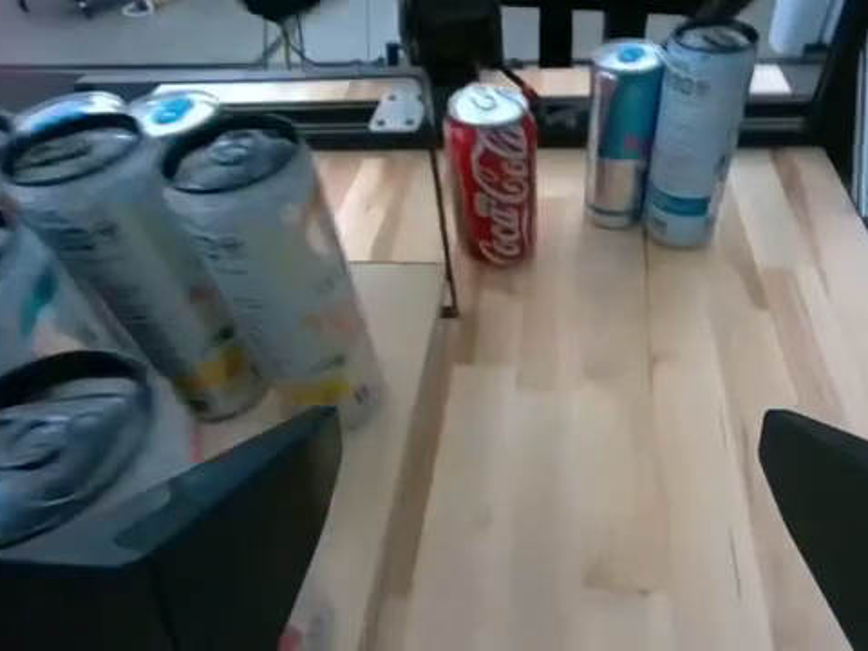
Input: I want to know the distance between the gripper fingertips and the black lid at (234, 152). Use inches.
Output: Estimated at 7.2 inches.
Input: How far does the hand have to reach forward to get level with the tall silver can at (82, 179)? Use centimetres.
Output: The tall silver can at (82, 179) is 13.1 centimetres ahead.
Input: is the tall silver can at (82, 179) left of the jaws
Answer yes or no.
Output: Yes
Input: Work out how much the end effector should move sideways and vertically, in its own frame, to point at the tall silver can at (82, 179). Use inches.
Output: The in-plane displacement from the gripper axis to the tall silver can at (82, 179) amounts to 6.7 inches left and 1.3 inches up.
